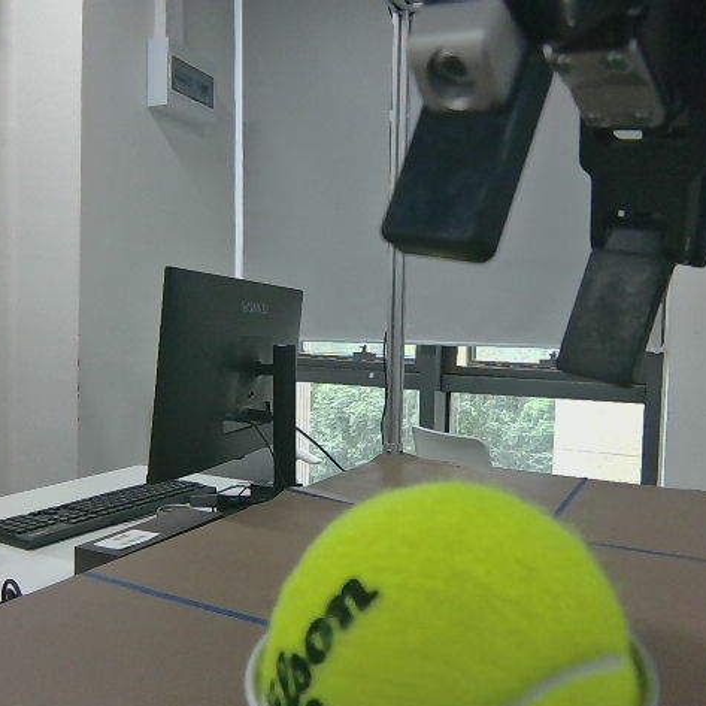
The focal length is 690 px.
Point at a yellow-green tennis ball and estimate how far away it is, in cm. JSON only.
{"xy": [444, 600], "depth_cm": 11.7}
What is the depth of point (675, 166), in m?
0.182
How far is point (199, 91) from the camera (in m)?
2.592
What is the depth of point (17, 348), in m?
2.309
